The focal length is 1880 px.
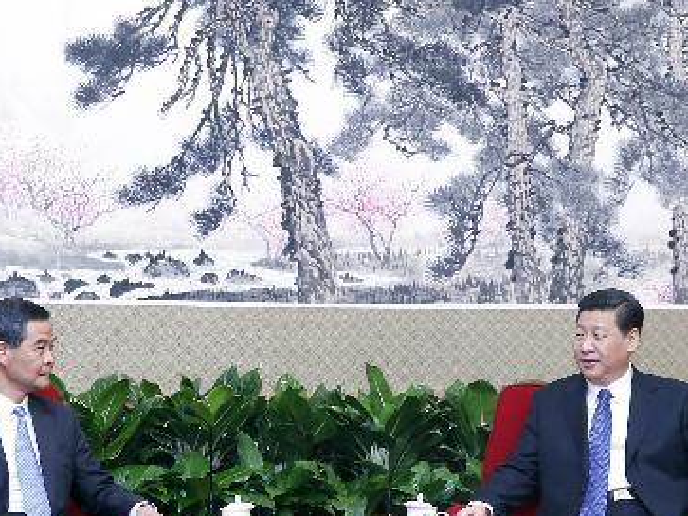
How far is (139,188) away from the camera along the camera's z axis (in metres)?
7.97

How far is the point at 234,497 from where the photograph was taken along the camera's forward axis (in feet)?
19.5

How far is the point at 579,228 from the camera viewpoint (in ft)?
27.3

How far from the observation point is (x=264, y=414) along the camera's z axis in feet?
20.0

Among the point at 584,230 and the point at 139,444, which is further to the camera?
the point at 584,230

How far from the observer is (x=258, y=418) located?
608 cm

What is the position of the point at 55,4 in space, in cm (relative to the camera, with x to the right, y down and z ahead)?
(-121, -106, 792)

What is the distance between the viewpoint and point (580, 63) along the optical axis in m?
8.31

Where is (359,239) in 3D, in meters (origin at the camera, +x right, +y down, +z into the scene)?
(0.07, -0.08, 8.15)

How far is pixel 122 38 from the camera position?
26.1 feet

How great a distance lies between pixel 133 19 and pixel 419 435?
8.76 ft

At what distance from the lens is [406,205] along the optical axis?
819 cm

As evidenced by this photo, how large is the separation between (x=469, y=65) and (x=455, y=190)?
21.6 inches

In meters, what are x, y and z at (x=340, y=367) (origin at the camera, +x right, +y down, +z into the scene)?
(-0.02, 0.47, 8.08)

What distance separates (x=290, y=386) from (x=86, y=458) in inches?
40.5

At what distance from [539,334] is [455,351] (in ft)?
1.25

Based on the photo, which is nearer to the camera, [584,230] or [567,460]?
[567,460]

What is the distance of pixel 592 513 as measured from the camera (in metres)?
5.32

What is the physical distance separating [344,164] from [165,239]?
835 mm

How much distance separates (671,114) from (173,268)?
2323mm

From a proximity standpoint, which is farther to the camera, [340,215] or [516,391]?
[340,215]
